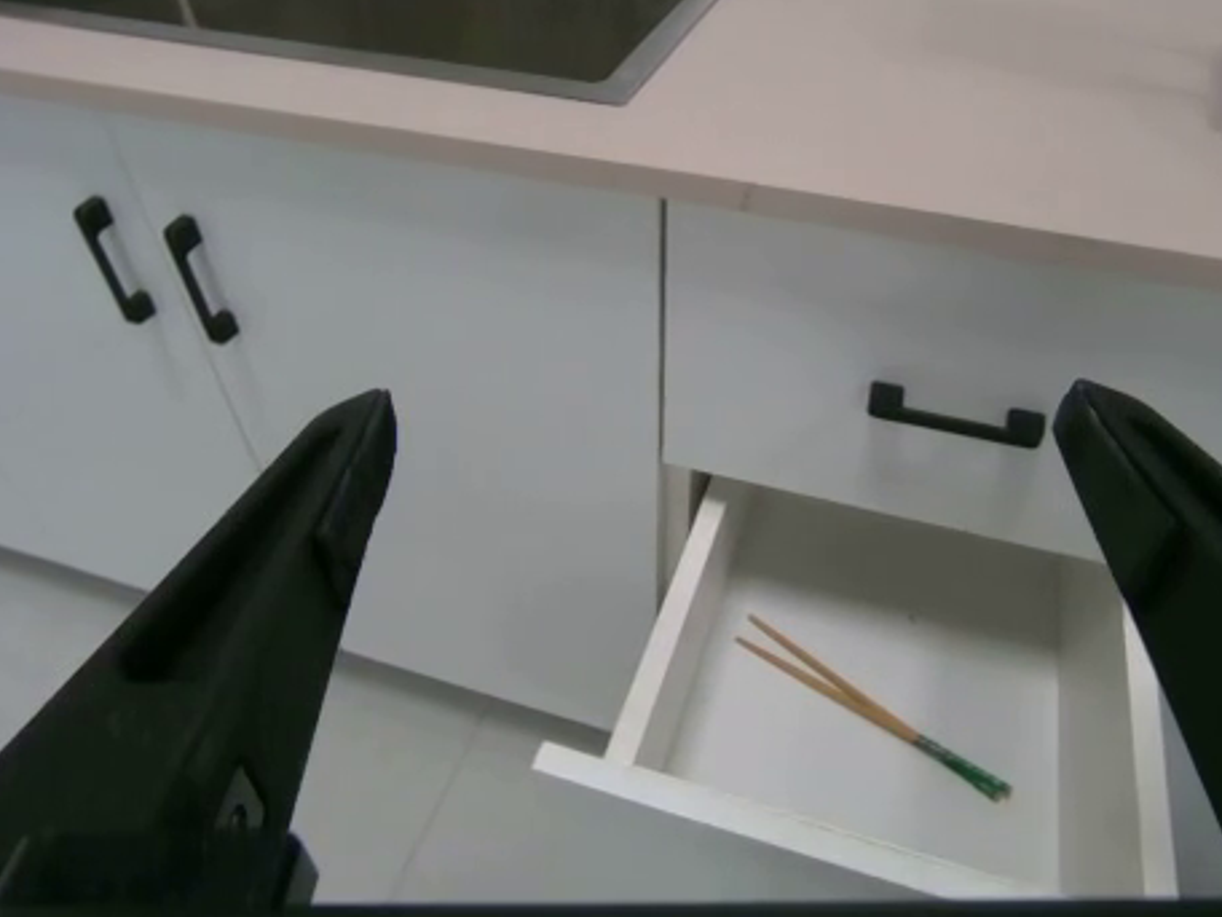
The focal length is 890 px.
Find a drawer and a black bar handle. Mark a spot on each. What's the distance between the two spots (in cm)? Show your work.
Drawer: pixel (974, 628), depth ≈ 75.2 cm
Black bar handle: pixel (92, 213), depth ≈ 62.5 cm
Difference across the image ≈ 74.0 cm
Depth difference = 75.2 − 62.5 = 12.7 cm
Distance = √(difference across the image² + depth difference²) = √(74.0² + 12.7²) = 75.1 cm
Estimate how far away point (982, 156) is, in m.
0.487
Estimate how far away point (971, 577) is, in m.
0.785
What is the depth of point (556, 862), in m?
0.938
